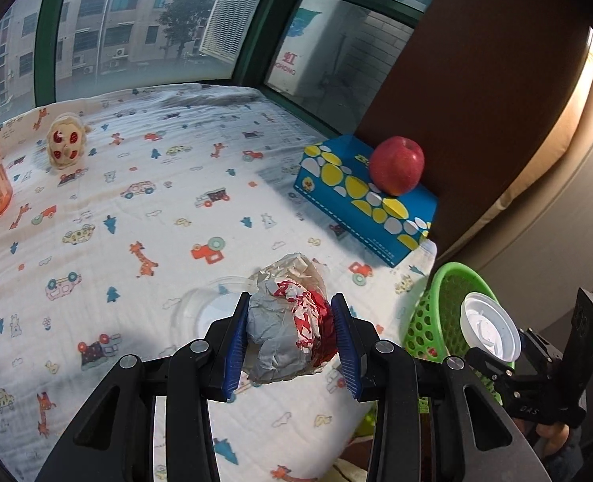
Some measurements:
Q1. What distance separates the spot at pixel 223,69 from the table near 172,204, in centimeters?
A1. 57.8 cm

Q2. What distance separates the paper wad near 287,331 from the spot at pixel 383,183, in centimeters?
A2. 28.6 cm

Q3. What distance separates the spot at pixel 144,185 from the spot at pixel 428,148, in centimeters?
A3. 48.0 cm

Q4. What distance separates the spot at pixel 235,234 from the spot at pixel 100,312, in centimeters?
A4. 19.4 cm

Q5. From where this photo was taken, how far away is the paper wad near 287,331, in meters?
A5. 0.091 m

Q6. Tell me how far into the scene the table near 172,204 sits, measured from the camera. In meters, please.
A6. 0.301 m

